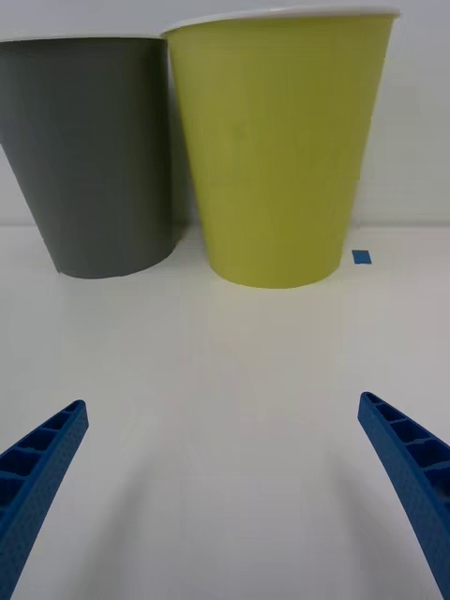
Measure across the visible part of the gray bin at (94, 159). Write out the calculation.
True span ≈ 22.8 cm
Opposite edges: (80, 38), (109, 277)
Span in the image = √((109 − 80)² + (277 − 38)²) = 241 px
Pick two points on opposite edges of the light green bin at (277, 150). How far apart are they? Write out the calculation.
True span ≈ 22.7 cm
Opposite edges: (281, 15), (284, 288)
Span in the image = √((284 − 281)² + (288 − 15)²) = 273 px
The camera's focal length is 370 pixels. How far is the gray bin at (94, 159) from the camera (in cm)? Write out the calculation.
Distance = focal length × true span ÷ span in the image = 370 × 22.8 ÷ 241 = 35.0 cm
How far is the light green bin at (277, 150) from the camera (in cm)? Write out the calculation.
Distance = focal length × true span ÷ span in the image = 370 × 22.7 ÷ 273 = 30.8 cm
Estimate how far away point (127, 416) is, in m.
0.250
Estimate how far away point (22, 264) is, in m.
0.472
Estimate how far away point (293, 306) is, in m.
0.354
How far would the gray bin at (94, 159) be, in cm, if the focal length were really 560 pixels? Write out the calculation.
Distance = focal length × true span ÷ span in the image = 560 × 22.8 ÷ 241 = 53.0 cm
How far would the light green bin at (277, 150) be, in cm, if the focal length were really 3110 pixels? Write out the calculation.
Distance = focal length × true span ÷ span in the image = 3110 × 22.7 ÷ 273 = 258.6 cm
